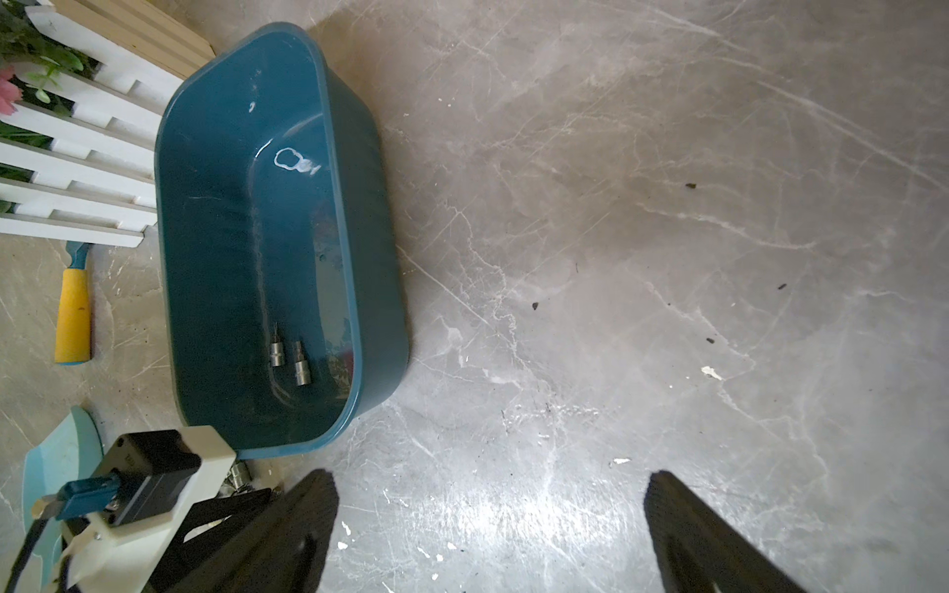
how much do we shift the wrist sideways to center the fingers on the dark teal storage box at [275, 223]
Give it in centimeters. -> Roughly 18cm left for the dark teal storage box at [275, 223].
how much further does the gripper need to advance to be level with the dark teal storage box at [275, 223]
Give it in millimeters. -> The dark teal storage box at [275, 223] is 223mm ahead.
